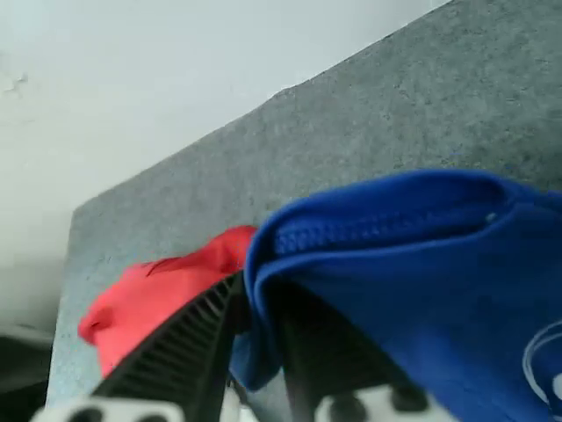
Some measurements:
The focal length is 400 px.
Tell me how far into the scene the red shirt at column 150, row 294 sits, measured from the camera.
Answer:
About 361 mm.
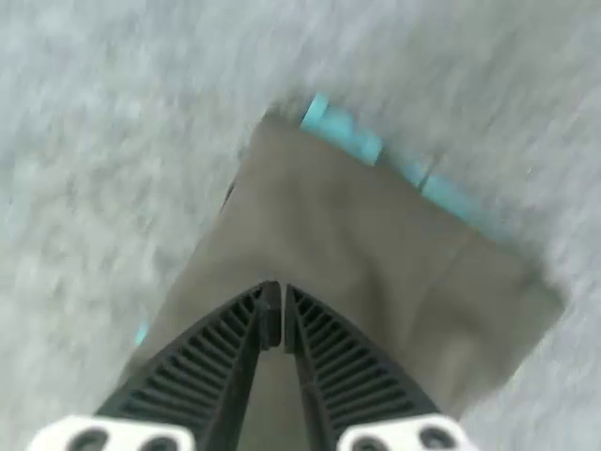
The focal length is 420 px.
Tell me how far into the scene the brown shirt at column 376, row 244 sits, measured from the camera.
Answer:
About 196 mm.
